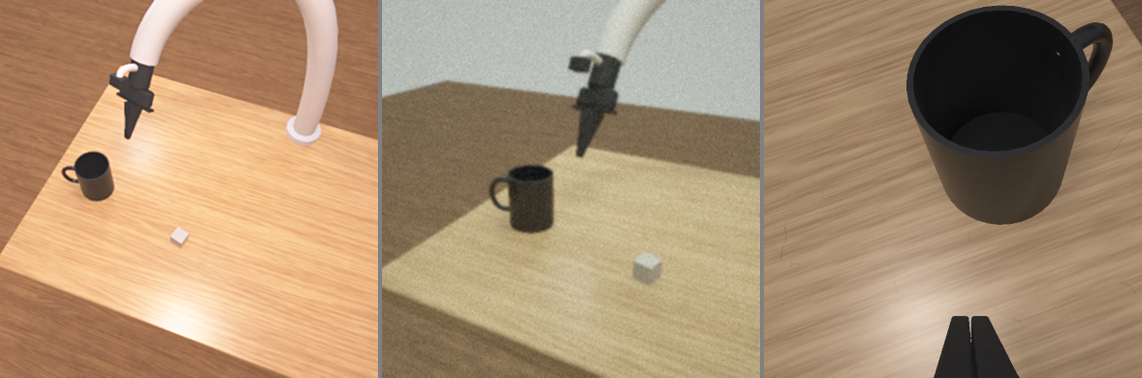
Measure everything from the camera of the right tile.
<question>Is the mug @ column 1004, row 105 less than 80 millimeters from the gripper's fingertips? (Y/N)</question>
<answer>N</answer>
